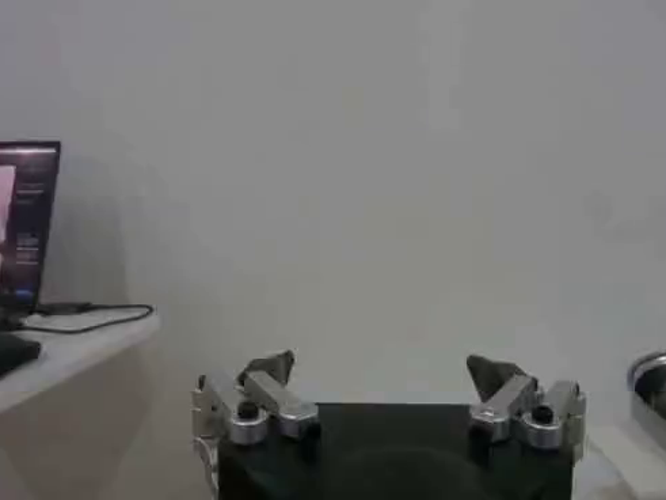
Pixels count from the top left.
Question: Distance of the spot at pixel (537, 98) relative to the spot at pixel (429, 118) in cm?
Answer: roughly 14.9 centimetres

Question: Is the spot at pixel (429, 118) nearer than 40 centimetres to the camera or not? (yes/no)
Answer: no

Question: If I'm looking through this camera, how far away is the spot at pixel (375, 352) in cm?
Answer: roughly 71.1 centimetres

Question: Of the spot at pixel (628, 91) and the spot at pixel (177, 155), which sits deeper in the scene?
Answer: the spot at pixel (177, 155)

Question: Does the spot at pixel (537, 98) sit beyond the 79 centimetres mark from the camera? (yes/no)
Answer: no

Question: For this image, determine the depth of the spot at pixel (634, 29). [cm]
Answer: roughly 55.0 centimetres

